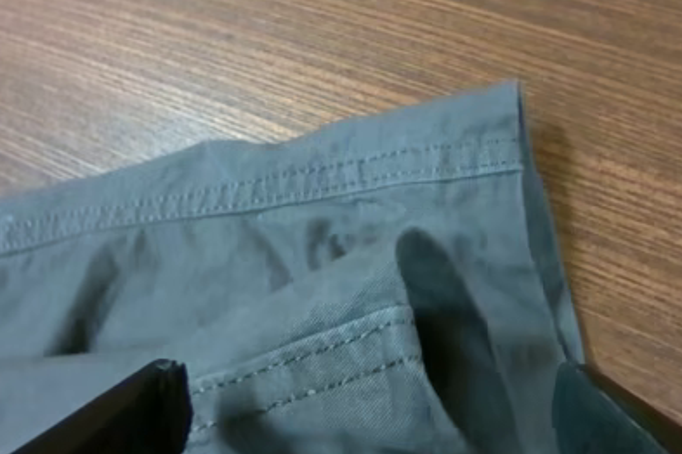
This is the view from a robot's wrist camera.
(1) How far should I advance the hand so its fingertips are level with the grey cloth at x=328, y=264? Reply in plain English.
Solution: Projected onto the approach axis, the distance from the fingertips to the grey cloth comes to 2.9in.
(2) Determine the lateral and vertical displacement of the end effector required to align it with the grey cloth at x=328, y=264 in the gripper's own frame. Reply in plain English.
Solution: To line the gripper up with the grey cloth at x=328, y=264 in its own frame, it should move 0.5in left and 0.9in down.
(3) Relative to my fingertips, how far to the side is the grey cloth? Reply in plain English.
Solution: Taken left-right from the claw, the grey cloth is located 0.5in left.
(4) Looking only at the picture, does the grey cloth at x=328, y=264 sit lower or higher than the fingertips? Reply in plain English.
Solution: The grey cloth at x=328, y=264 is higher in the picture.
